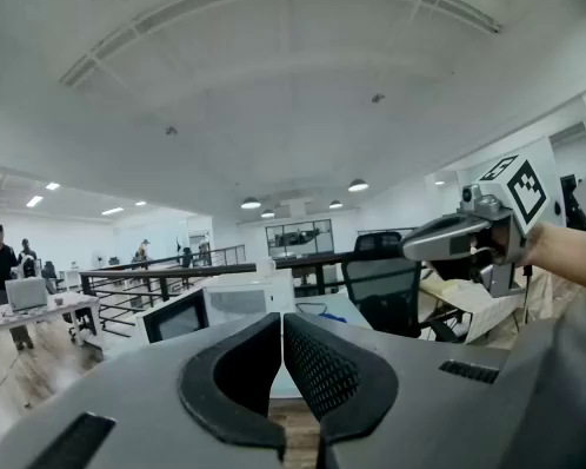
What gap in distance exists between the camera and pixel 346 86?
2.150 meters

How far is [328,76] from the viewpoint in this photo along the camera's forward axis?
6.537 feet

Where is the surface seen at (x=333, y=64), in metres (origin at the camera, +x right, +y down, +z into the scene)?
(0.593, -2.262, 1.802)

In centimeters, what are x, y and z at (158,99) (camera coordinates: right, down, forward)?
(-196.8, -200.7, 180.9)

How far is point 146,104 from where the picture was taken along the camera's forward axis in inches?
70.65

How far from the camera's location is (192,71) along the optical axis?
1.605m

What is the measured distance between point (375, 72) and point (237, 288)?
10.068ft

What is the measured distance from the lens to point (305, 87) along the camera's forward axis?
220.5 cm

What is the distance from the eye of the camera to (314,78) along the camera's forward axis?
204.3 cm

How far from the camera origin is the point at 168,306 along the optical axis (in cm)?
55.1

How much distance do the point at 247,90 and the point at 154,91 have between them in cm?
138.5

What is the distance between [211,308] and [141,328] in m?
0.405

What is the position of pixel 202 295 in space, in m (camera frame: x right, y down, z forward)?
(-0.430, 0.298, 0.777)

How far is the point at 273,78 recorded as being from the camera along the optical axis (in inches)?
79.23

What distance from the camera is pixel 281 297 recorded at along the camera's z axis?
0.809 meters
